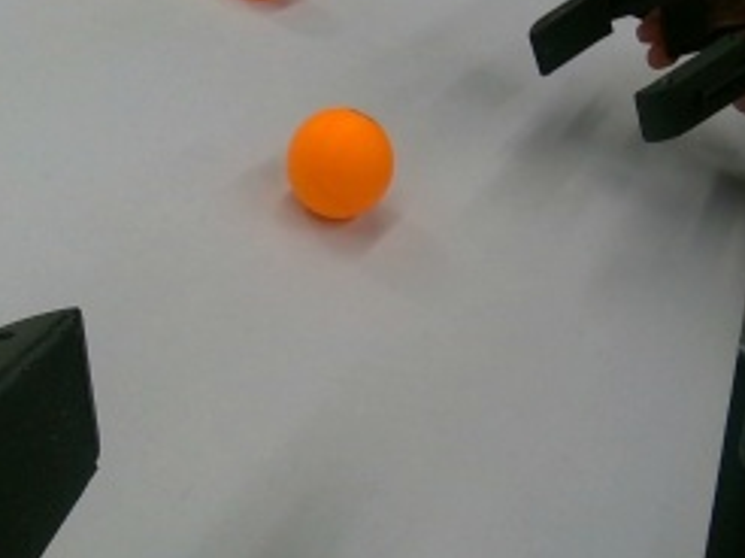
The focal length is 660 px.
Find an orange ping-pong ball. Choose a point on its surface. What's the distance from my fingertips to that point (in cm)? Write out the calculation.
Where the fingertips would meet: pixel (407, 333), depth ≈ 11.2 cm
Orange ping-pong ball: pixel (340, 150), depth ≈ 22.8 cm
Forward = object depth − fingertip depth = 22.8 − 11.2 = 11.6 cm
Right of the fingertips ≈ -1.3 cm
Down from the fingertips ≈ -6.2 cm
Total distance = √(forward² + right² + down²) = √(11.6² + (-1.3)² + (-6.2)²) = 13.2 cm
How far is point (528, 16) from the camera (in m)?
0.42
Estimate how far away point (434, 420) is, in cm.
20.4
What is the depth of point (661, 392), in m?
0.23
